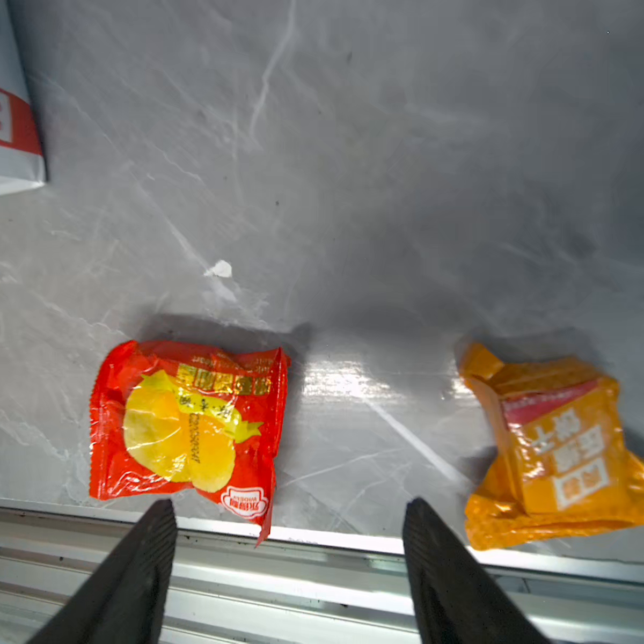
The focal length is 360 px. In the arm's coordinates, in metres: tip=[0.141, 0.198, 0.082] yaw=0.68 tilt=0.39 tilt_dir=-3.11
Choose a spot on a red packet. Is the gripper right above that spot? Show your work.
Red packet: pixel (187, 424)
Spot straight below the gripper: (331, 400)
Error right in the picture ≈ -0.057 m
Error up in the picture ≈ -0.008 m
Picture right, in the arm's axes = (cos(yaw), sin(yaw)) = (cos(0.68), sin(0.68)) = (0.778, 0.629)
Picture up, in the arm's axes = (-sin(yaw), cos(yaw)) = (-0.629, 0.778)
Move = error right × picture right + error up × picture up = -0.057 × (0.778, 0.629) + (-0.008) × (-0.629, 0.778) = (-0.039, -0.042) m
Goal = tip + move = (0.141, 0.198) + (-0.039, -0.042) = (0.102, 0.156) m
Length of the move = √((-0.039)² + (-0.042)²) = 0.057 m
Lined up (within 0.02 m)? 0.057 ≥ 0.02, so no
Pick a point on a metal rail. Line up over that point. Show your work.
Metal rail: pixel (342, 580)
Spot straight below the gripper: (331, 400)
Error right in the picture ≈ 0.008 m
Error up in the picture ≈ -0.092 m
Picture right, in the arm's axes = (cos(yaw), sin(yaw)) = (cos(0.68), sin(0.68)) = (0.778, 0.629)
Picture up, in the arm's axes = (-sin(yaw), cos(yaw)) = (-0.629, 0.778)
Move = error right × picture right + error up × picture up = 0.008 × (0.778, 0.629) + (-0.092) × (-0.629, 0.778) = (0.064, -0.067) m
Goal = tip + move = (0.141, 0.198) + (0.064, -0.067) = (0.205, 0.131) m
Length of the move = √(0.064² + (-0.067)²) = 0.093 m
Lined up already (within 0.02 m)? 0.093 ≥ 0.02, so no
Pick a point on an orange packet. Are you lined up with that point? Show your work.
Orange packet: pixel (560, 451)
Spot straight below the gripper: (331, 400)
Error right in the picture ≈ 0.076 m
Error up in the picture ≈ 0.004 m
Picture right, in the arm's axes = (cos(yaw), sin(yaw)) = (cos(0.68), sin(0.68)) = (0.778, 0.629)
Picture up, in the arm's axes = (-sin(yaw), cos(yaw)) = (-0.629, 0.778)
Move = error right × picture right + error up × picture up = 0.076 × (0.778, 0.629) + 0.004 × (-0.629, 0.778) = (0.057, 0.051) m
Goal = tip + move = (0.141, 0.198) + (0.057, 0.051) = (0.198, 0.249) m
Length of the move = √(0.057² + 0.051²) = 0.076 m
Lined up (within 0.02 m)? 0.076 ≥ 0.02, so no
